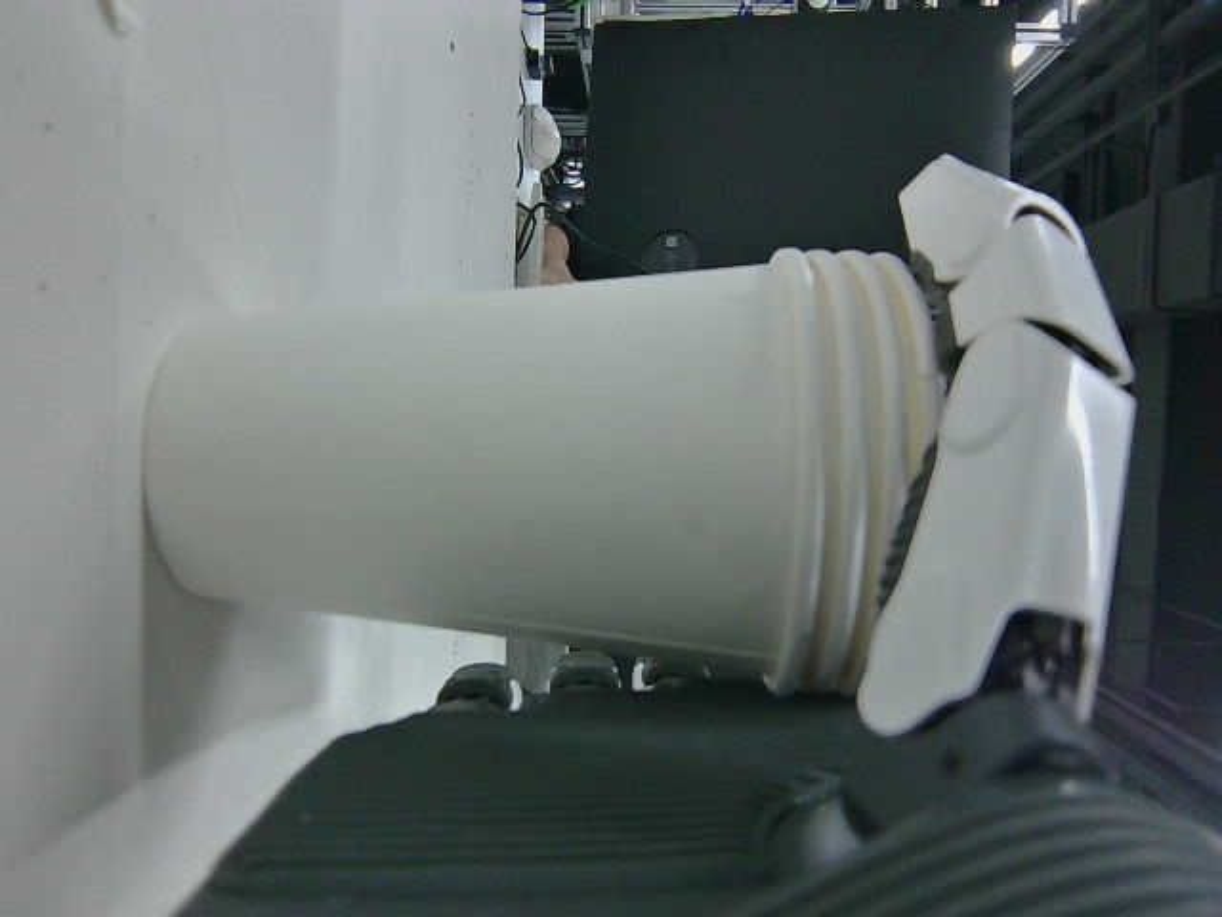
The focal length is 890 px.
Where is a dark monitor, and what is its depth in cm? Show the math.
Position in the image: (753, 134)
Edges: (591, 147), (1009, 132)
Span in pixels = √((1009 - 591)² + (147 - 132)²) = 418 px
True span ≈ 30.8 cm
Depth = focal length × true span / span in pixels = 890 × 30.8 / 418 = 65.6 cm
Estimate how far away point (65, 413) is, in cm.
12.5
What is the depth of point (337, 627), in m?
0.236
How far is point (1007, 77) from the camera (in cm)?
64.3
